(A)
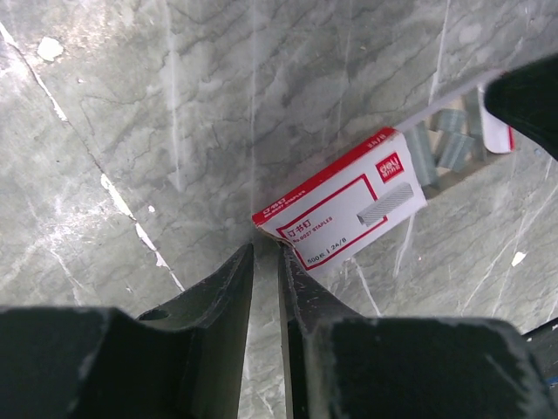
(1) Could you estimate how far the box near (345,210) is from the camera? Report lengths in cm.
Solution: 14.3
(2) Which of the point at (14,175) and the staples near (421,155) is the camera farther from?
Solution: staples near (421,155)
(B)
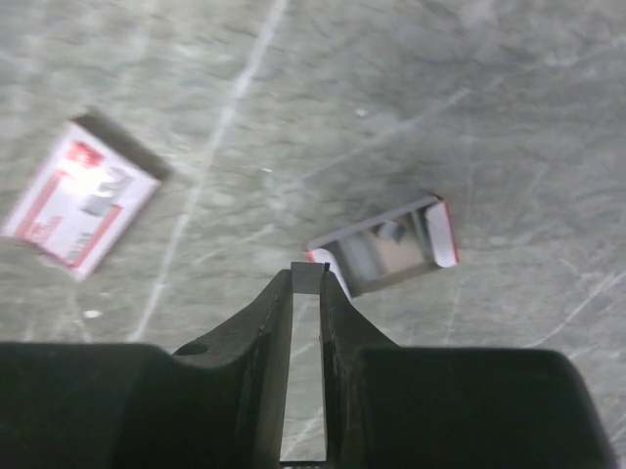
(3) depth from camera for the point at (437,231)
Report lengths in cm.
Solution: 18.5
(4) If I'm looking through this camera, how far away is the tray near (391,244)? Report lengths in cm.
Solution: 19.4
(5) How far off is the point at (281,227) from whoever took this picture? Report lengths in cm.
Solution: 18.7
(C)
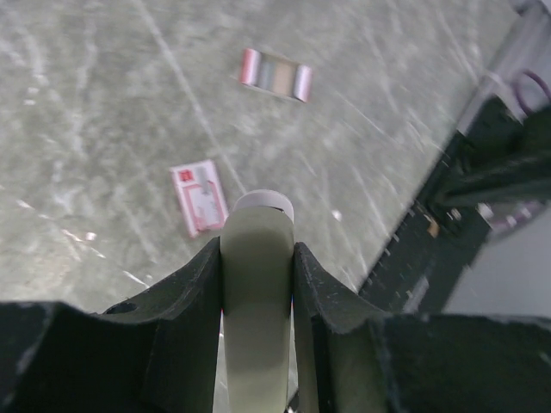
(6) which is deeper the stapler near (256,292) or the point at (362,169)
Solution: point at (362,169)
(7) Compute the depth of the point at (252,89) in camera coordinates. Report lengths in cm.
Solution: 34.6
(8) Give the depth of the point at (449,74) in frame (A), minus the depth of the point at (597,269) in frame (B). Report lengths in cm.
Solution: -7.8
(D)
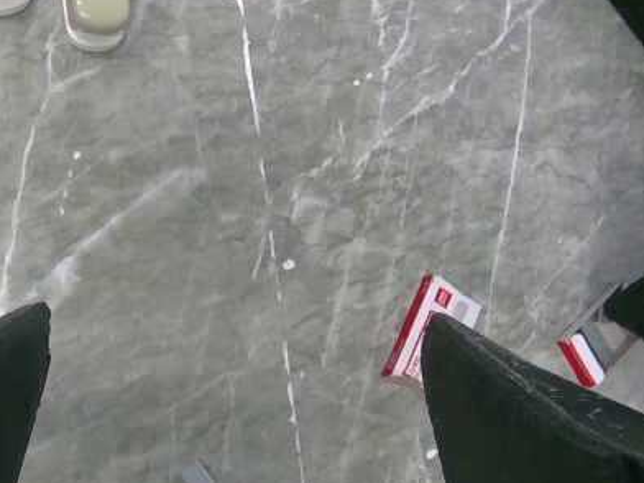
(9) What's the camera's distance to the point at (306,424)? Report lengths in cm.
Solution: 35.4
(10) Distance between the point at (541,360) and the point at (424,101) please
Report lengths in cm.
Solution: 18.5
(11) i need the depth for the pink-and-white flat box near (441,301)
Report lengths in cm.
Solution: 39.0
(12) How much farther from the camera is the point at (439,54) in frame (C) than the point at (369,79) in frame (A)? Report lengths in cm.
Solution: 30.4
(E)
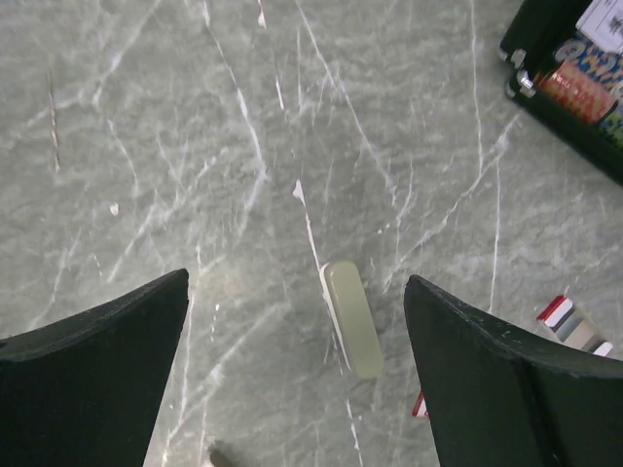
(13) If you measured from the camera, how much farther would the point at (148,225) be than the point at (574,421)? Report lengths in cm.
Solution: 30.6
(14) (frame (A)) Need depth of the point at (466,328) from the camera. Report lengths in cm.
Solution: 3.3
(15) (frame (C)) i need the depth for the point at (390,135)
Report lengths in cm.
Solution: 40.4
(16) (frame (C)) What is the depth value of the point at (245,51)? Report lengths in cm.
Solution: 34.3
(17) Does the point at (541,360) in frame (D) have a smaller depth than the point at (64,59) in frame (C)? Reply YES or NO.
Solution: NO
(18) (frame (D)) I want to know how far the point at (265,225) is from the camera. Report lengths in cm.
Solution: 35.8
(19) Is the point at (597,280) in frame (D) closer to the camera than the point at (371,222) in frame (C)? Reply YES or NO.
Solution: NO
